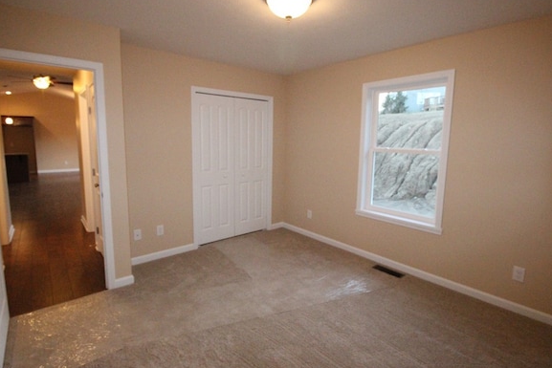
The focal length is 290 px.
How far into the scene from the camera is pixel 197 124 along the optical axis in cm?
367

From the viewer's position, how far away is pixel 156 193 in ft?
11.3

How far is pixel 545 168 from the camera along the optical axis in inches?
90.8

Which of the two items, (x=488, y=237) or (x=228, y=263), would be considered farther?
(x=228, y=263)

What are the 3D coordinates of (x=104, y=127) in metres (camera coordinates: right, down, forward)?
(-1.53, -0.51, 2.58)

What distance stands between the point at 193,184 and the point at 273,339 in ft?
7.26

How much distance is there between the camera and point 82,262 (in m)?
3.41

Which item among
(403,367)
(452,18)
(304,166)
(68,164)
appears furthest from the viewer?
(68,164)

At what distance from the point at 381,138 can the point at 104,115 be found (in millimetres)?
2946

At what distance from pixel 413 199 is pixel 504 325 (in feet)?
4.47

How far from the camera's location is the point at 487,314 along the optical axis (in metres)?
2.49

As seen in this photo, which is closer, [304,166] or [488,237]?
[488,237]

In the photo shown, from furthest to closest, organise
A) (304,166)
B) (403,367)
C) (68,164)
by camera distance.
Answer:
(68,164), (304,166), (403,367)

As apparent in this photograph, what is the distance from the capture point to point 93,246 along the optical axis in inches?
154

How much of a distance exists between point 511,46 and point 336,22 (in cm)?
145

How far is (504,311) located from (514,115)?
5.51ft

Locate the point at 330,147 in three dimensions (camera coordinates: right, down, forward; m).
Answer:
(0.74, -0.50, 3.94)

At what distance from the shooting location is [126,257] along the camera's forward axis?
2869mm

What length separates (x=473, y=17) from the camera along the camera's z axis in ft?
7.43

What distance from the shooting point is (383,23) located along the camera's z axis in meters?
2.40

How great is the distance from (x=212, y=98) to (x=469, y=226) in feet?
10.5

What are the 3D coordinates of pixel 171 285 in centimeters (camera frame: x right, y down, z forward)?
(-104, 100, 290)

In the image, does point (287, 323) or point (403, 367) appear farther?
point (287, 323)
